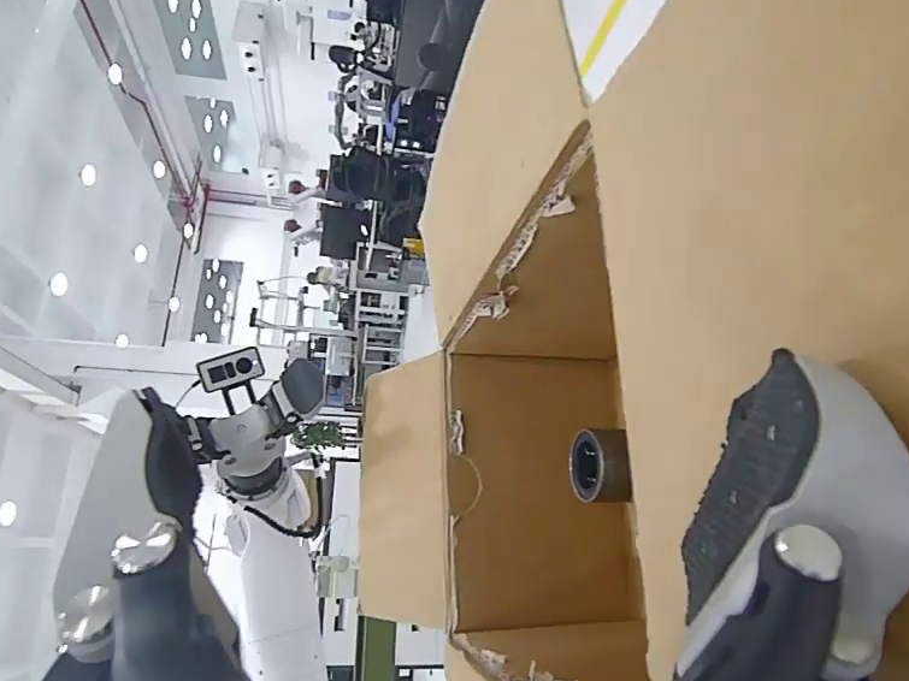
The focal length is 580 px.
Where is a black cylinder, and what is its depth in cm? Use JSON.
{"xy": [601, 455], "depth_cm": 41.6}
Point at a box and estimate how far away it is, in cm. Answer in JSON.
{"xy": [798, 169], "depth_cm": 11.9}
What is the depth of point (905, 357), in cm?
9.9
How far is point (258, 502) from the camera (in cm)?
59.7
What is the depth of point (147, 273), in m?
7.097
